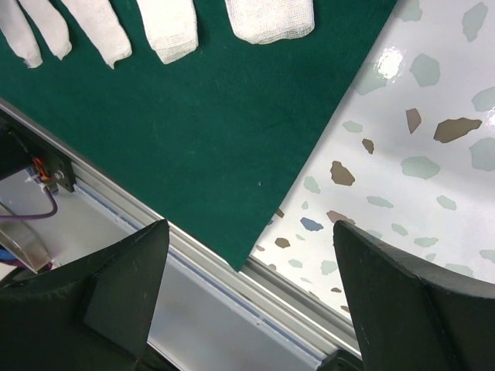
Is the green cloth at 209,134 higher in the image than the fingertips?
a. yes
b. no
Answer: a
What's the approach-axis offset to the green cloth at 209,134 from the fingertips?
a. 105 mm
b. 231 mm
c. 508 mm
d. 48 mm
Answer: a
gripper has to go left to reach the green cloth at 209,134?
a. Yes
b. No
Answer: a
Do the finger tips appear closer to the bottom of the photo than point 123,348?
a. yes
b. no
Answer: b
